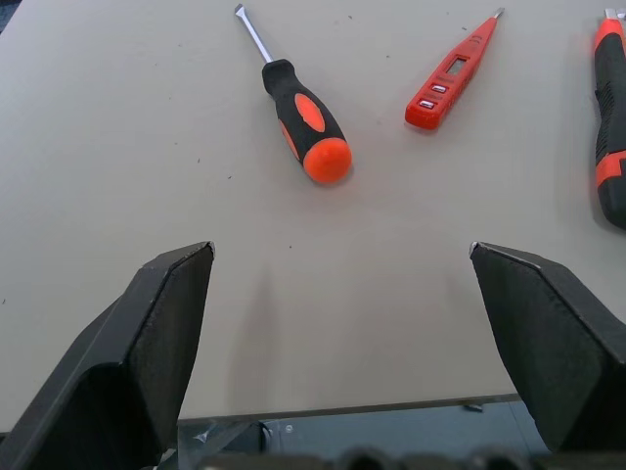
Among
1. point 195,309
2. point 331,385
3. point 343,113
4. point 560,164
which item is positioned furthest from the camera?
point 343,113

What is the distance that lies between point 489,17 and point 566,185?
12.8cm

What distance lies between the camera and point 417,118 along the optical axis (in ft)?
0.614

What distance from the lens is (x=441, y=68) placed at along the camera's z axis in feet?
0.633

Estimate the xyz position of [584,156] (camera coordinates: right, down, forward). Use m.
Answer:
(0.117, -0.035, 0.166)

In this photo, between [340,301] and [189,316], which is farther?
[340,301]

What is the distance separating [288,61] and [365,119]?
56mm

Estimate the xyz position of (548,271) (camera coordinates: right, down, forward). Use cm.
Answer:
(4.5, 0.7, 7.3)

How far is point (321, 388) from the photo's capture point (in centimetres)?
13.5

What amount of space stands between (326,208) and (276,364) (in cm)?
7.0

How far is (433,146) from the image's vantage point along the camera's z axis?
0.600ft

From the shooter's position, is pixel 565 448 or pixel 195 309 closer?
pixel 565 448

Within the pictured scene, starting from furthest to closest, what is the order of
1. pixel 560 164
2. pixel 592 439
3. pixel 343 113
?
pixel 343 113, pixel 560 164, pixel 592 439

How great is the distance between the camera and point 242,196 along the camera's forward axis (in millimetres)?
182

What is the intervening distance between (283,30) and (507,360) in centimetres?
23.5

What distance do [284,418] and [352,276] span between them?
0.057 m

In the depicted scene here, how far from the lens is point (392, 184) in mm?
175

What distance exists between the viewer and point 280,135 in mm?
200

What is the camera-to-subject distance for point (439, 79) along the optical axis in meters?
0.188

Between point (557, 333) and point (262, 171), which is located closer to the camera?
point (557, 333)

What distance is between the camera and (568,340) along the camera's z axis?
2.54 inches

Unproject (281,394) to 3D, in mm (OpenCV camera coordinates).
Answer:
(-11, 56, 136)

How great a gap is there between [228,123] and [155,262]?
0.479 ft
